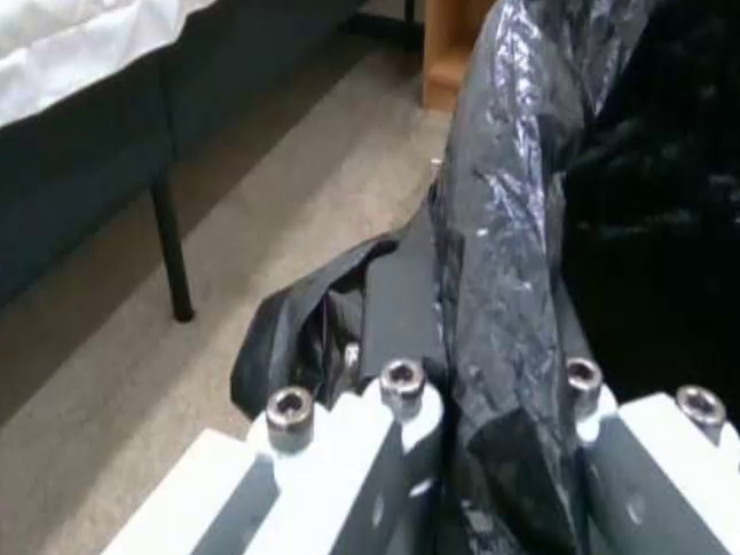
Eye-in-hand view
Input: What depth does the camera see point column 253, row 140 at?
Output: 114.6cm
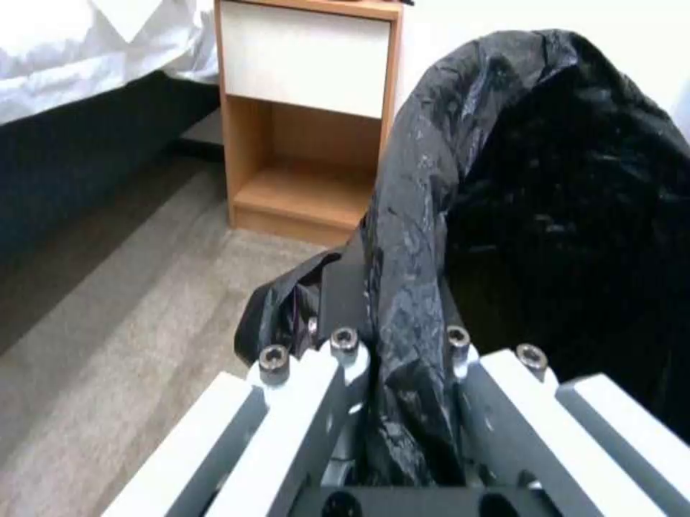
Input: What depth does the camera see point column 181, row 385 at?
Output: 60.3cm
